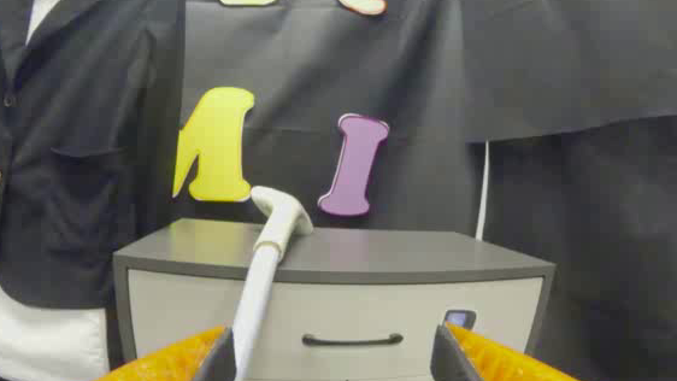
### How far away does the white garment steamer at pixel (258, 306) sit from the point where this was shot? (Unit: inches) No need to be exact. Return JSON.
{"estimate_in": 14}

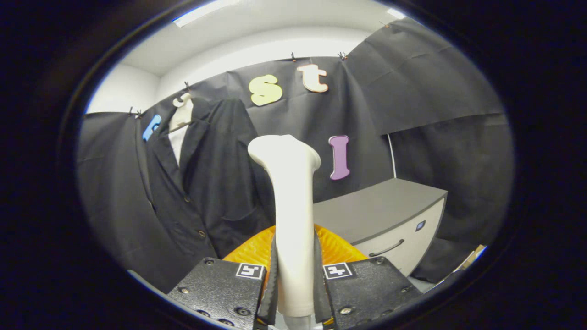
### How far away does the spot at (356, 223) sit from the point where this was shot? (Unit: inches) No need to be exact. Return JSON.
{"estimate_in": 15}

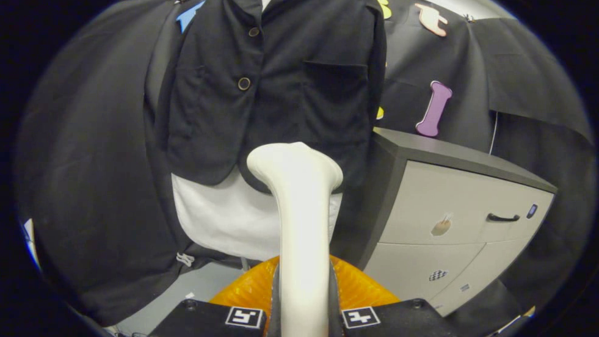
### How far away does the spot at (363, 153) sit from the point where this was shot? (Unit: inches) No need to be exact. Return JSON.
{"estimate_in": 13}

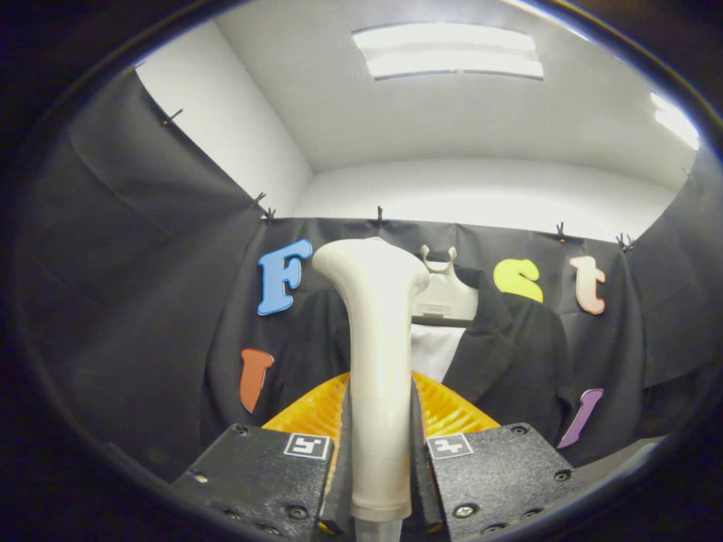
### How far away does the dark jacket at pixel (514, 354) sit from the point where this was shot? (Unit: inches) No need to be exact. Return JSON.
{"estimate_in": 9}

